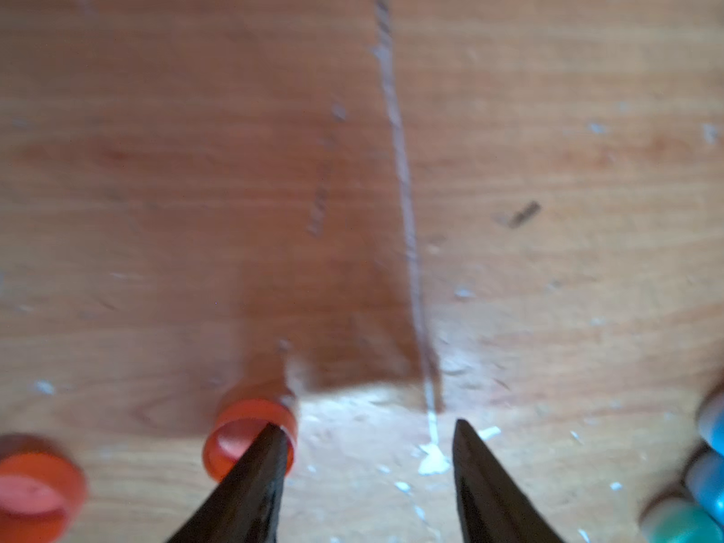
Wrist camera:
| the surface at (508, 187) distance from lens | 8.4 centimetres |
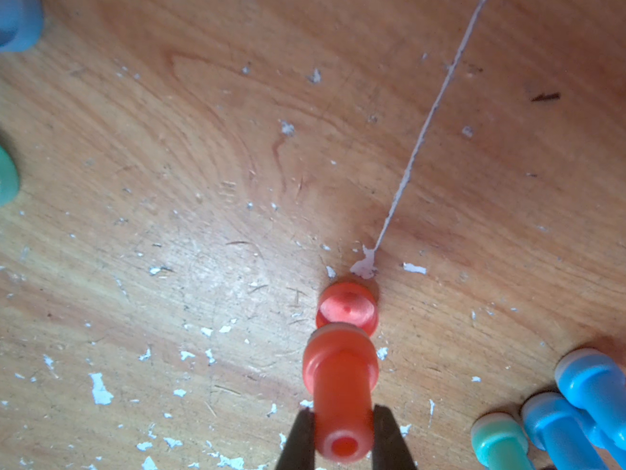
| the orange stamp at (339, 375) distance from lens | 9.3 centimetres |
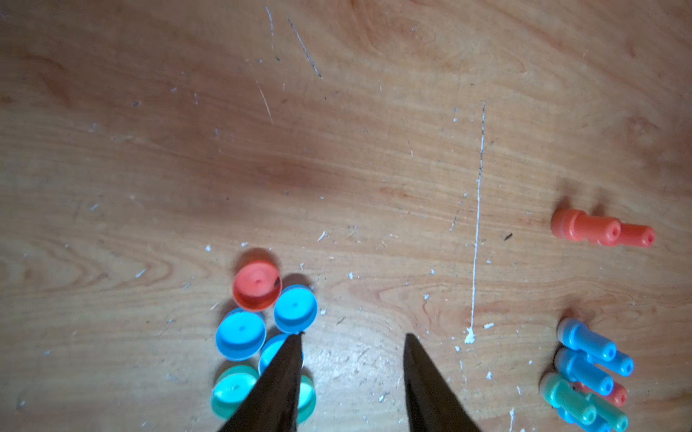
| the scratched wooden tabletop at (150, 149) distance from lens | 12.4 centimetres |
